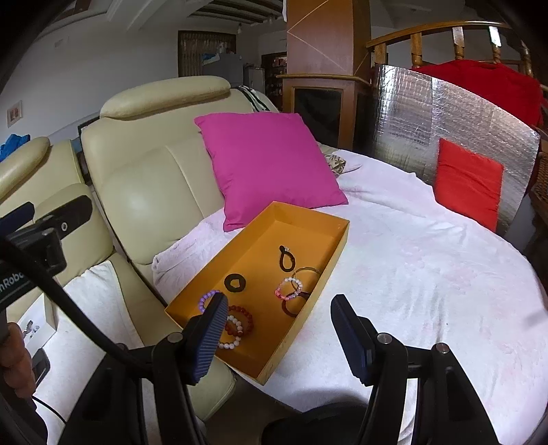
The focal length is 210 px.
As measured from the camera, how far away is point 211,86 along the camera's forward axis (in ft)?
2.026

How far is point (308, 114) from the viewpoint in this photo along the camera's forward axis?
0.976m

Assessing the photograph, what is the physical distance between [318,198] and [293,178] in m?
0.099

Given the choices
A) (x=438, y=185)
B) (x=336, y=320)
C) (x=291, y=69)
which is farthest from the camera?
(x=291, y=69)

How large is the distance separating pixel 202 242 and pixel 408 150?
1.119 meters

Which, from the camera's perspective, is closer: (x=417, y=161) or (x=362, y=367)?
(x=362, y=367)

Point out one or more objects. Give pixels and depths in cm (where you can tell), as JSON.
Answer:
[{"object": "white cloth", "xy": [428, 273], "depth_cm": 40.5}, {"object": "orange tray", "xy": [309, 221], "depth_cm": 50.7}, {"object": "pink cushion", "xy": [267, 164], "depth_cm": 54.1}, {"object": "flat black ring", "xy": [235, 283]}, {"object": "pink-and-white bead bracelet", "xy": [290, 288]}]

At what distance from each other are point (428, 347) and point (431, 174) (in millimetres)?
1026

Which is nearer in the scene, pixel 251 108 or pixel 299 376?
pixel 299 376

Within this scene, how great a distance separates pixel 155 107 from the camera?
502 mm

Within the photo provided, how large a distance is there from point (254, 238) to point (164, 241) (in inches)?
9.72

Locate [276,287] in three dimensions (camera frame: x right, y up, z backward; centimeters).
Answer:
(-0.2, -8.9, -40.2)

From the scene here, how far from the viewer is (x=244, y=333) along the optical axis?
0.330 m

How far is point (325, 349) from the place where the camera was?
30.5cm

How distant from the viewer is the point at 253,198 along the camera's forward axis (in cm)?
52.4

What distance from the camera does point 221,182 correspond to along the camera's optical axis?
1.759ft

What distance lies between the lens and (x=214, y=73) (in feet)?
10.236

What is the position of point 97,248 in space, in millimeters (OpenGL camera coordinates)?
(-554, -21, -471)
